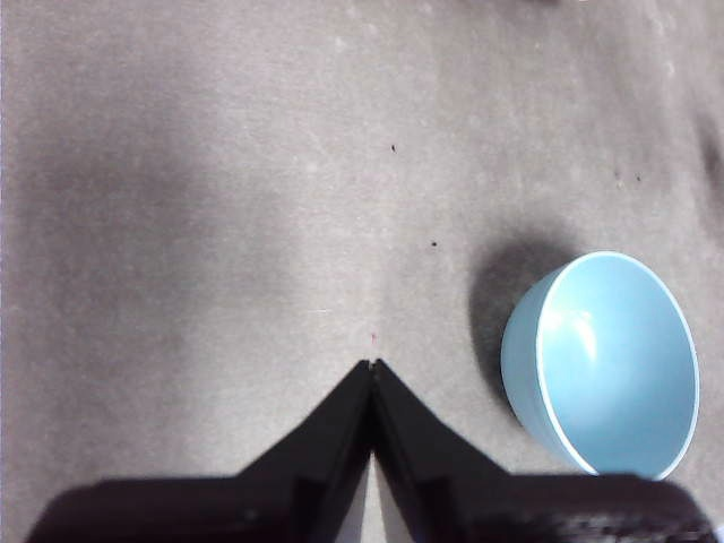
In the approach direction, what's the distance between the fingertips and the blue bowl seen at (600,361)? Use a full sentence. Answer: Measured along the approach axis, the fingertips are short of the blue bowl seen at (600,361) by 17.7 centimeters.
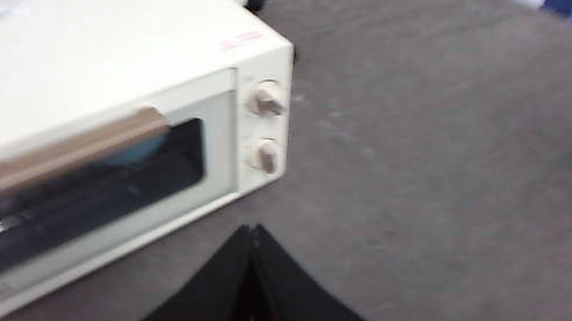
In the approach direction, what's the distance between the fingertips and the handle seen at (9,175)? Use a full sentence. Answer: Measured along the approach axis, the fingertips are short of the handle seen at (9,175) by 22.9 centimeters.
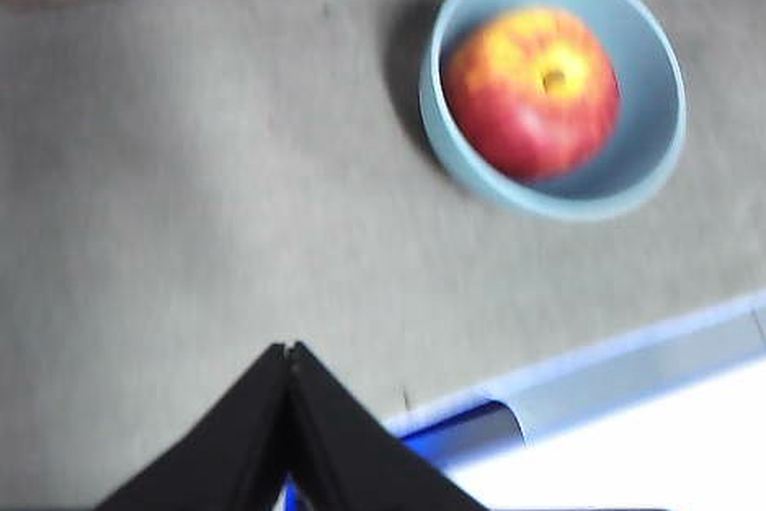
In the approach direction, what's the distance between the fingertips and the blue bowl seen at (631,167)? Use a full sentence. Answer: Measured along the approach axis, the fingertips are short of the blue bowl seen at (631,167) by 20.6 centimeters.
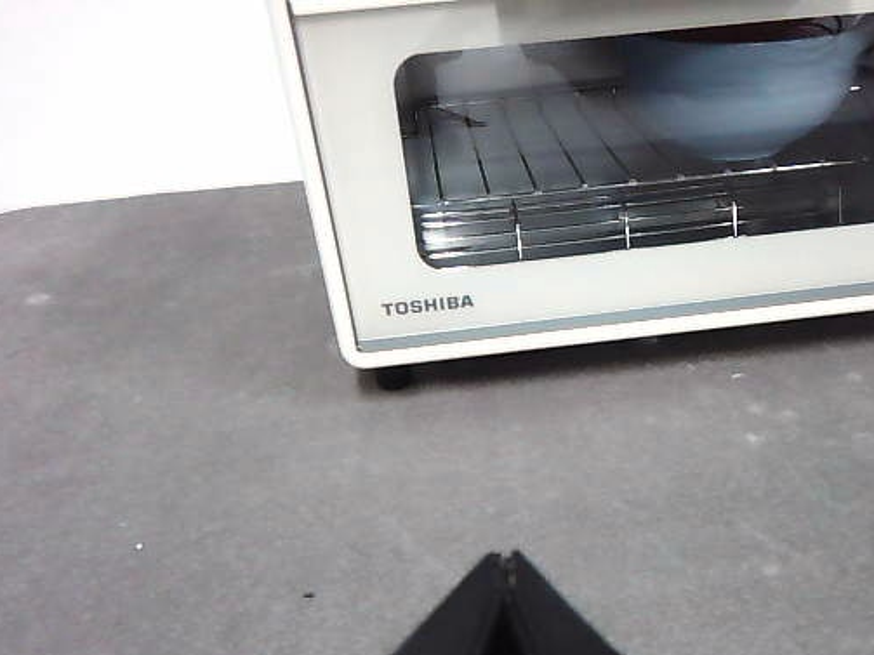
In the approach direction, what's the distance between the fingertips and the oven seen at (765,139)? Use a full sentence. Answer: Measured along the approach axis, the fingertips are short of the oven seen at (765,139) by 24.7 centimeters.
